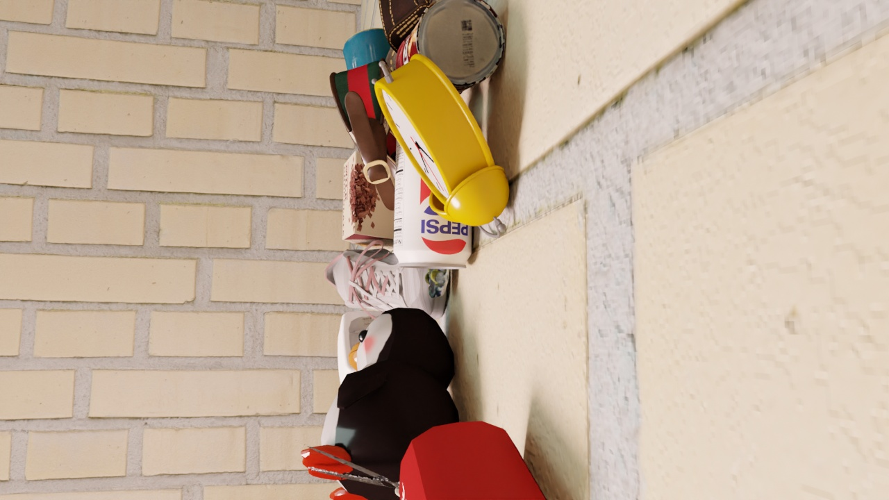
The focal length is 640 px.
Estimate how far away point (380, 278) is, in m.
0.711
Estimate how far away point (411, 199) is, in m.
0.538
